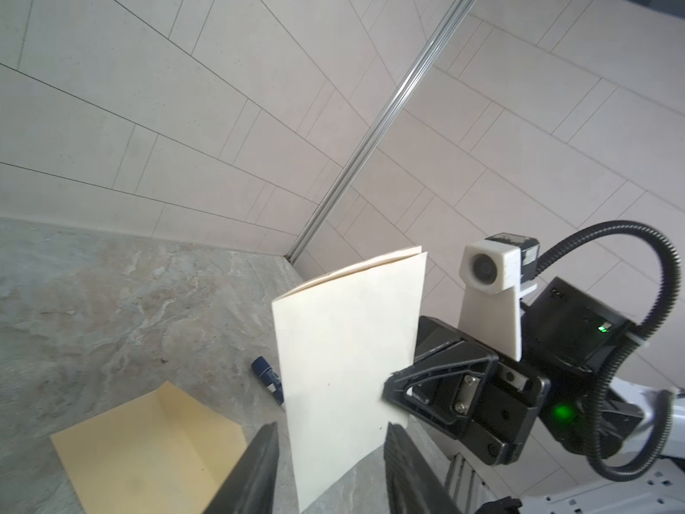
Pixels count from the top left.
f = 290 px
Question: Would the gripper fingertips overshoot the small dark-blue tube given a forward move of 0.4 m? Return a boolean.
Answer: true

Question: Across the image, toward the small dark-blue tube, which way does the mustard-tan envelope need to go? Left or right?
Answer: right

